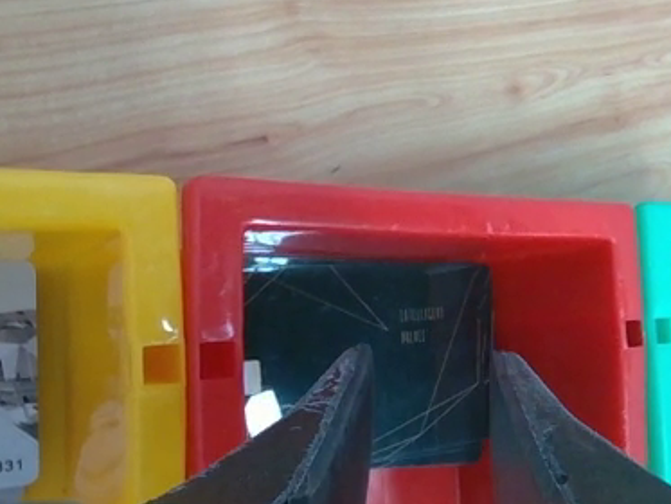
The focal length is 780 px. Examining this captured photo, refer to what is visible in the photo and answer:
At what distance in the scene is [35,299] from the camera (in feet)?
0.655

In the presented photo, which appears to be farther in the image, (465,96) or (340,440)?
(465,96)

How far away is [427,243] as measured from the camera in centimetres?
19.1

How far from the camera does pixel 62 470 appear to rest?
0.661ft

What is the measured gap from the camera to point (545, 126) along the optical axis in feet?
0.963

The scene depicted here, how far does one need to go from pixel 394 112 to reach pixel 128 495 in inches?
6.34

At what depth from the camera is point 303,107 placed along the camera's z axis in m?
0.250

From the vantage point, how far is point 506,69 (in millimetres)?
288

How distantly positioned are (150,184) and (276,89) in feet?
0.351

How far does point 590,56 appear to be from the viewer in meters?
0.308

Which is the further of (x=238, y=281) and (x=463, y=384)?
(x=463, y=384)

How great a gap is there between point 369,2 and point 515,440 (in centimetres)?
19.8

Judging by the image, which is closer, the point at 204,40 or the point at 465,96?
the point at 204,40

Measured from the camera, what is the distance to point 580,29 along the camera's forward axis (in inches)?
12.06

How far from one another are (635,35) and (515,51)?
0.069 meters

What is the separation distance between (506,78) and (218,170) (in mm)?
118

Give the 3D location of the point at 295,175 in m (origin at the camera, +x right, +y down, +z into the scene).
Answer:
(-0.011, -0.024, 0.247)

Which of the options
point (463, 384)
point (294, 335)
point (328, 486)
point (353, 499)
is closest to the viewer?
point (328, 486)

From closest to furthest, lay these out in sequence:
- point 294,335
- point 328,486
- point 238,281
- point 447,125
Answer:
point 328,486 < point 238,281 < point 294,335 < point 447,125

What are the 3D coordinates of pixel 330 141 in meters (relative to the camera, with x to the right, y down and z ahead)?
(-0.001, -0.035, 0.253)

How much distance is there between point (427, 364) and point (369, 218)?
7.1cm

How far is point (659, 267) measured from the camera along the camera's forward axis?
0.659ft

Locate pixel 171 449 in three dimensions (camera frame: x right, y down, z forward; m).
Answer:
(-0.029, 0.036, 0.146)
